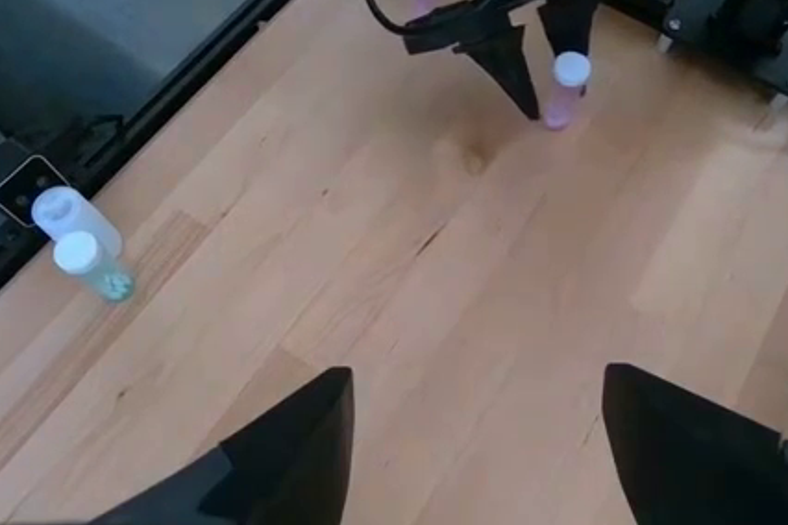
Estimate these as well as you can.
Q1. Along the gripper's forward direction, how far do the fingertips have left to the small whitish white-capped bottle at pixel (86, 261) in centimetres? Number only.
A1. 25.5

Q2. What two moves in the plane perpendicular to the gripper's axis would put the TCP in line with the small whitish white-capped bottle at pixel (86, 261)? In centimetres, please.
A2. 22.6 left / 5.5 down

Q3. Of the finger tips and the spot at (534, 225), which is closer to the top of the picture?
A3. the spot at (534, 225)

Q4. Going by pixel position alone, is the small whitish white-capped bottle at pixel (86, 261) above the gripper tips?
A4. yes

